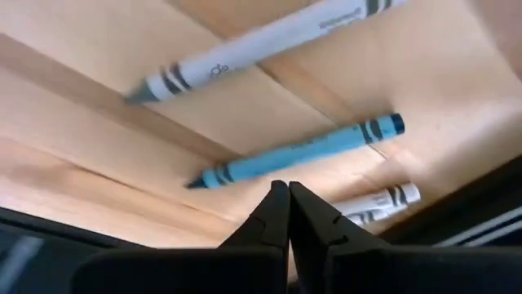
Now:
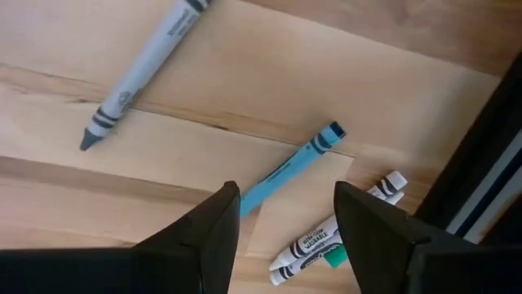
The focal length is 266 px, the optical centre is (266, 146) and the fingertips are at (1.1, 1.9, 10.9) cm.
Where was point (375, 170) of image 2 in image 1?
[394, 176]
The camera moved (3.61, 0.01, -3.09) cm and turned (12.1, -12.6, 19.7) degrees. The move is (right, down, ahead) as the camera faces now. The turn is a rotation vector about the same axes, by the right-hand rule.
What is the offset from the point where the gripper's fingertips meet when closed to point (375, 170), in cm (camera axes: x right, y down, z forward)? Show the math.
In image 1: (394, 176)
Lens distortion: small
Corrected for the turn = (394, 176) rotated by (-12.1, 12.6, -19.7) degrees = (495, 178)
Parallax in x = 495 − 375 = 120 px
Pixels from centre = 495 − 266 = 229 px
Depth = (focal length × move right − pixels from centre × move ahead) ÷ parallax = (266 × 3.61 − 229 × (-3.09)) ÷ 120 = (960.26 − (-707.61)) ÷ 120 = 1667.87 ÷ 120 = 13.9 cm
Right of the camera = (x − centre x) × depth ÷ focal length = (375 − 266) × 13.9 ÷ 266 = 5.7 cm
Down from the camera = (y − centre y) × depth ÷ focal length = (170 − 146) × 13.9 ÷ 266 = 1.3 cm
From the fingertips = (right, down, depth) − fingertips = (5.7, 1.3, 13.9) − (1.1, 1.9, 10.9) = (4.6, -0.6, 3.0) cm
If I closed now, would that point be between the fingertips? no
